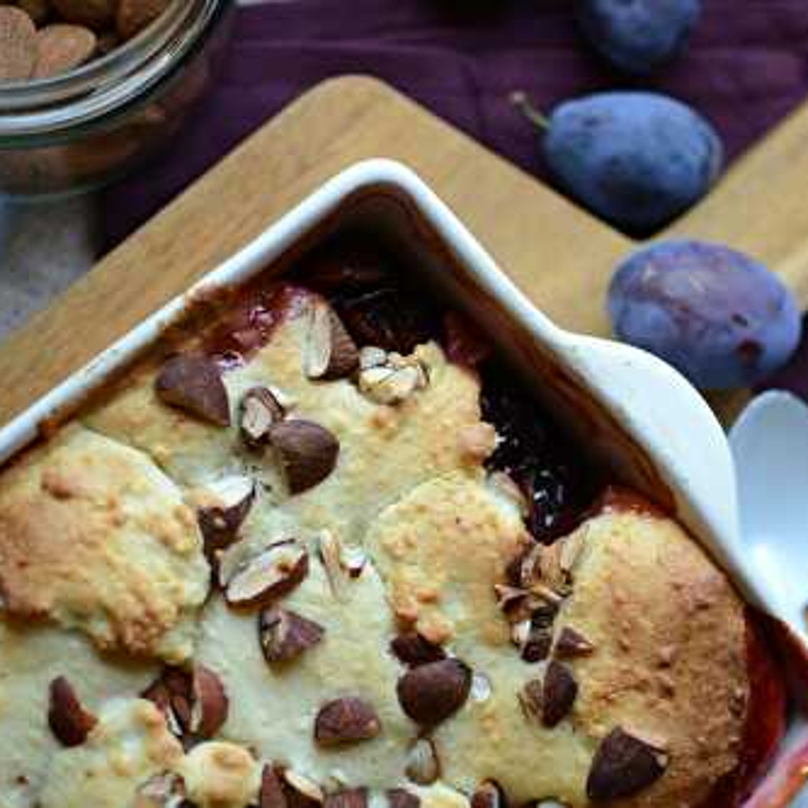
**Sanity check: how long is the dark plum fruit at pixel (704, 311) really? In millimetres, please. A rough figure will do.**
Somewhere around 45 mm.

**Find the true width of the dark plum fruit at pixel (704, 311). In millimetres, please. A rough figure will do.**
Approximately 31 mm.

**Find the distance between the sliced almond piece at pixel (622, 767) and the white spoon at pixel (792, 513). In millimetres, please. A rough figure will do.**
Looks like 121 mm.

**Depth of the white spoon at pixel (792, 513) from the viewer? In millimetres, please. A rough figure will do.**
The camera is 656 mm from the white spoon at pixel (792, 513).

